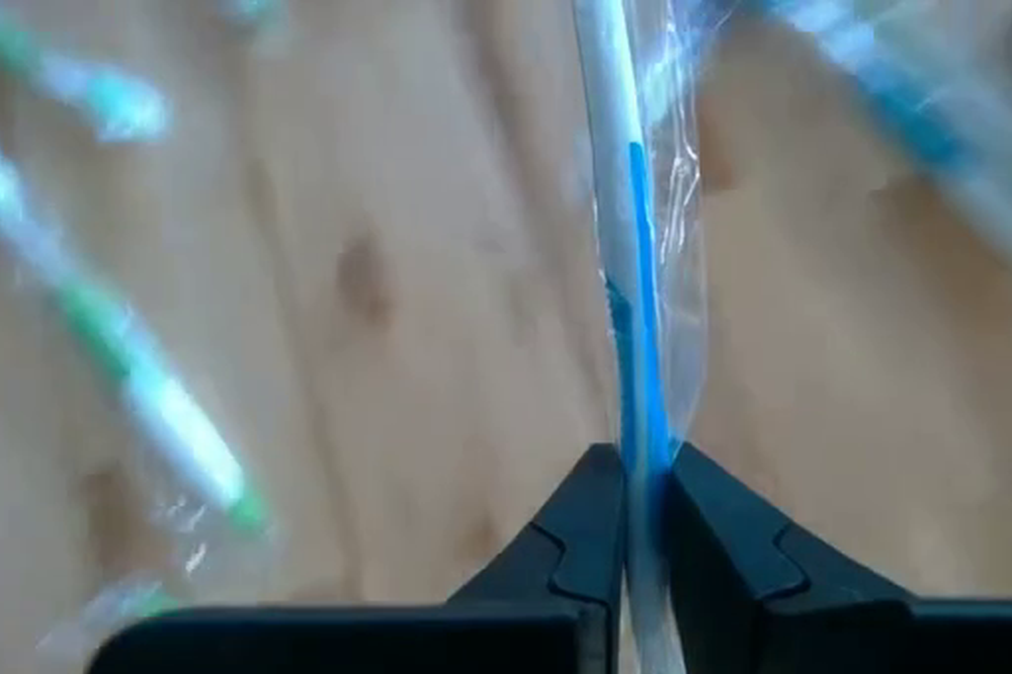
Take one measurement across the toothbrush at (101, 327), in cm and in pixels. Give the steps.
Physical size: about 2.0 cm
Edges: (81, 344), (127, 307)
Apparent size = sqrt((127 - 81)^2 + (344 - 307)^2) = 59 px
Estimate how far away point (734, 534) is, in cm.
7.1
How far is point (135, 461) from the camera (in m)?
0.224
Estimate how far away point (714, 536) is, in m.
0.072
